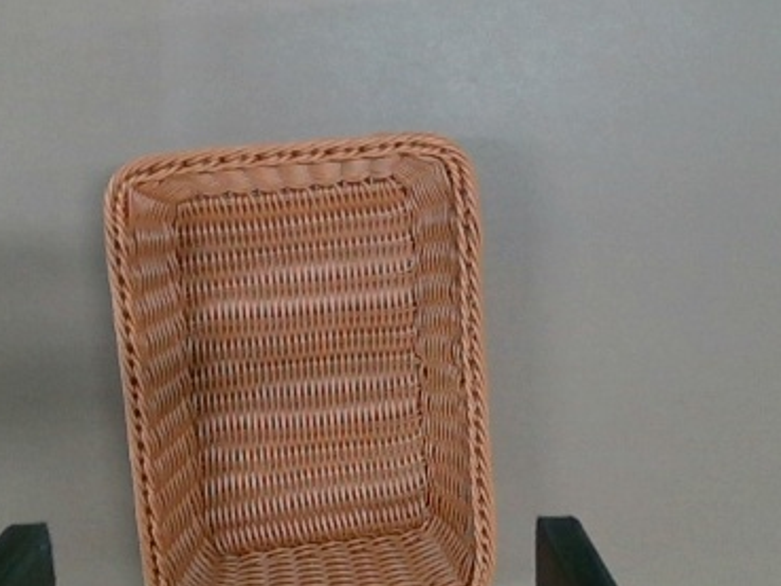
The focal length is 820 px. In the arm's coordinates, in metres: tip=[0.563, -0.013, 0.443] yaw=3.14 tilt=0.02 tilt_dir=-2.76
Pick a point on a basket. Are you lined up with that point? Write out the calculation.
Basket: pixel (295, 284)
Going straight down, the gripper lands at: (319, 253)
Error right in the picture ≈ -0.018 m
Error up in the picture ≈ -0.023 m
Picture right, in the arm's axes = (cos(yaw), sin(yaw)) = (cos(3.14), sin(3.14)) = (-1.000, 0.002)
Picture up, in the arm's axes = (-sin(yaw), cos(yaw)) = (-0.002, -1.000)
Move = error right × picture right + error up × picture up = -0.018 × (-1.000, 0.002) + (-0.023) × (-0.002, -1.000) = (0.018, 0.023) m
New position = tip + move = (0.563, -0.013) + (0.018, 0.023) = (0.581, 0.010) m
Length of the move = √(0.018² + 0.023²) = 0.029 m
Lined up (within 0.02 m)? 0.029 ≥ 0.02, so no
